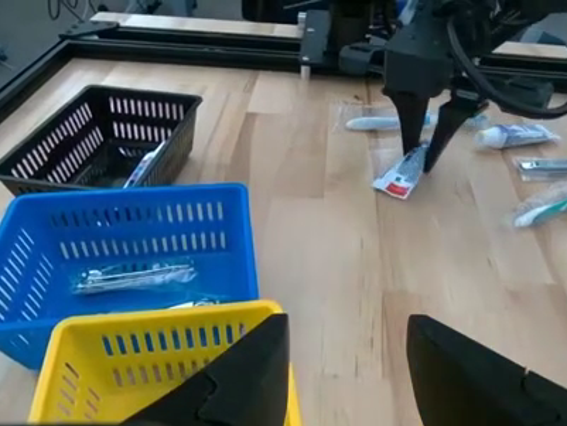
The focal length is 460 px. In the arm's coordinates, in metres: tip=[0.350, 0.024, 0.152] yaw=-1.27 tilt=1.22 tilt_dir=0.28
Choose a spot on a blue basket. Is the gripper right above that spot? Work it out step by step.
Blue basket: at (71, 232)
Going straight down, the gripper lands: below the picture
Gap right in the picture ~ -0.171 m
Gap up in the picture ~ 0.183 m
Picture right, in the arm's axes = (cos(yaw), sin(yaw)) = (cos(-1.27), sin(-1.27)) = (0.296, -0.955)
Picture up, in the arm's axes = (-sin(yaw), cos(yaw)) = (0.955, 0.296)
Move = gap right * picture right + gap up * picture up = -0.171 * (0.296, -0.955) + 0.183 * (0.955, 0.296) = (0.124, 0.217) m
Goal = tip + move = (0.350, 0.024) + (0.124, 0.217) = (0.474, 0.241) m
Length of the move = sqrt(0.124**2 + 0.217**2) = 0.250 m
Lined up (within 0.02 m)? 0.250 >= 0.02, so no
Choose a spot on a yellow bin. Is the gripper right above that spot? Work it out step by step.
Yellow bin: at (115, 365)
Going straight down, the gripper lands: below the picture
Gap right in the picture ~ -0.110 m
Gap up in the picture ~ 0.080 m
Picture right, in the arm's axes = (cos(yaw), sin(yaw)) = (cos(-1.27), sin(-1.27)) = (0.296, -0.955)
Picture up, in the arm's axes = (-sin(yaw), cos(yaw)) = (0.955, 0.296)
Move = gap right * picture right + gap up * picture up = -0.110 * (0.296, -0.955) + 0.080 * (0.955, 0.296) = (0.044, 0.129) m
Goal = tip + move = (0.350, 0.024) + (0.044, 0.129) = (0.394, 0.153) m
Length of the move = sqrt(0.044**2 + 0.129**2) = 0.136 m
Lined up (within 0.02 m)? 0.136 >= 0.02, so no
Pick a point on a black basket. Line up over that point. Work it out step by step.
Black basket: at (86, 147)
Going straight down, the gripper lands: below the picture
Gap right in the picture ~ -0.209 m
Gap up in the picture ~ 0.312 m
Picture right, in the arm's axes = (cos(yaw), sin(yaw)) = (cos(-1.27), sin(-1.27)) = (0.296, -0.955)
Picture up, in the arm's axes = (-sin(yaw), cos(yaw)) = (0.955, 0.296)
Move = gap right * picture right + gap up * picture up = -0.209 * (0.296, -0.955) + 0.312 * (0.955, 0.296) = (0.236, 0.292) m
Goal = tip + move = (0.350, 0.024) + (0.236, 0.292) = (0.586, 0.316) m
Length of the move = sqrt(0.236**2 + 0.292**2) = 0.375 m
Lined up already (within 0.02 m)? 0.375 >= 0.02, so no
